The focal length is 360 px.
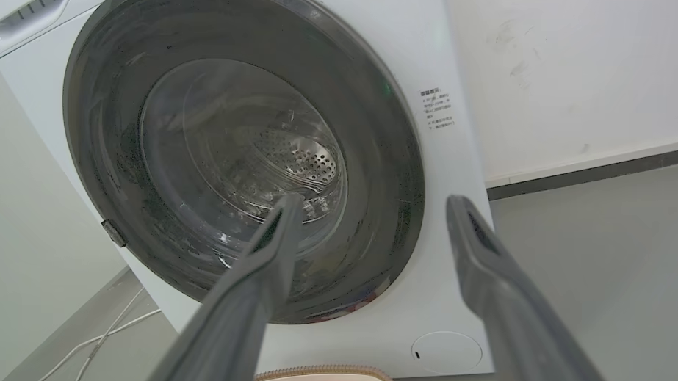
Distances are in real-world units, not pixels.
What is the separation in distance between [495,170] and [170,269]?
0.88 m

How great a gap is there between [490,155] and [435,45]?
2.401 ft

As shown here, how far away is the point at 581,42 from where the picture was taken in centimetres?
83.8

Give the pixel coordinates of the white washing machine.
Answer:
(444,233)

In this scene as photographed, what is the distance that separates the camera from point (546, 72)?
0.89 m

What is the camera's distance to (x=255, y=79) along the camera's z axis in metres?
0.45

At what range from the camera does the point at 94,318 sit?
1.28 meters

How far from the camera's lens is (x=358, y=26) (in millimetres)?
378

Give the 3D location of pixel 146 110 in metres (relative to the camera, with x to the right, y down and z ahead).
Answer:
(-0.260, -0.109, 0.503)

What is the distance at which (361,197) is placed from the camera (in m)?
0.45

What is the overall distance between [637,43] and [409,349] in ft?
2.97

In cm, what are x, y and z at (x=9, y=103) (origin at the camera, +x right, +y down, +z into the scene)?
(-97.8, -26.0, 110.2)

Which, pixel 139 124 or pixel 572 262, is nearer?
pixel 139 124

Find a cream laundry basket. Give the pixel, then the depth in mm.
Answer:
(370, 377), 545 mm

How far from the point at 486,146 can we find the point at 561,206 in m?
0.26

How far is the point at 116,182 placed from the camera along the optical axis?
21.41 inches

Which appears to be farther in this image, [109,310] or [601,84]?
[109,310]

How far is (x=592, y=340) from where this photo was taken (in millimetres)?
601

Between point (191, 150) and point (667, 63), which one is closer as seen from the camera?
point (191, 150)
